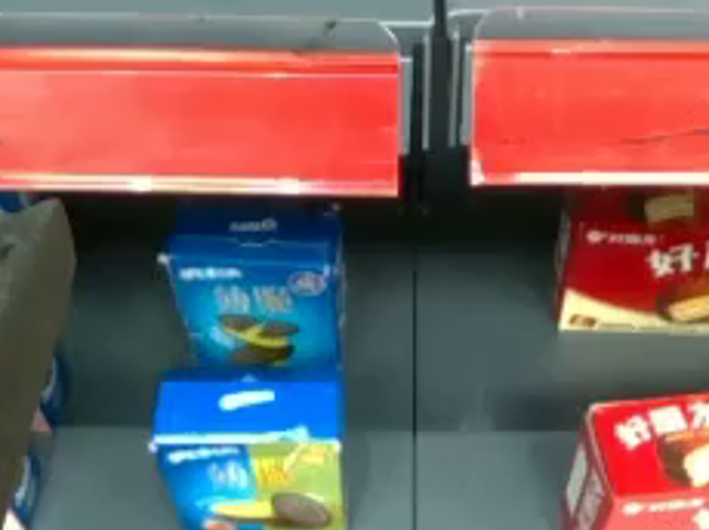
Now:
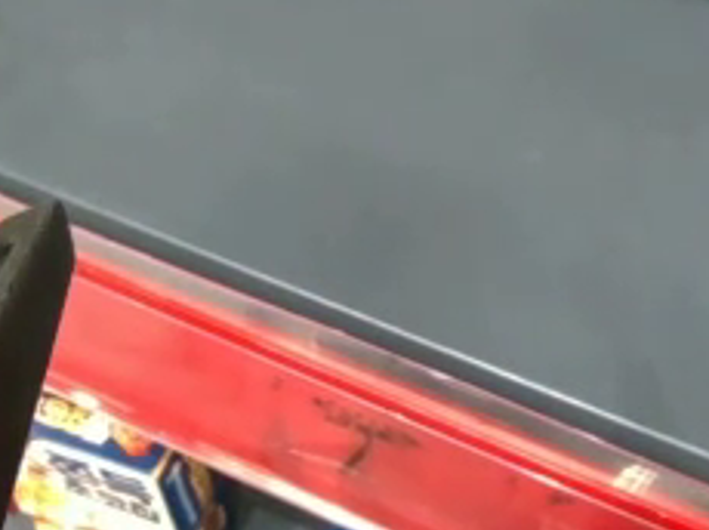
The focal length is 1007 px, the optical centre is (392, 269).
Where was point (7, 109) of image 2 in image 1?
out of view
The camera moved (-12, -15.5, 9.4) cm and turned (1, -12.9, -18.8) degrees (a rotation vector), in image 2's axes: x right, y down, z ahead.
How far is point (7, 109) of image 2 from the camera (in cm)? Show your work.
Match in image 1: out of view, so can't triangulate
Depth: about 24.8 cm
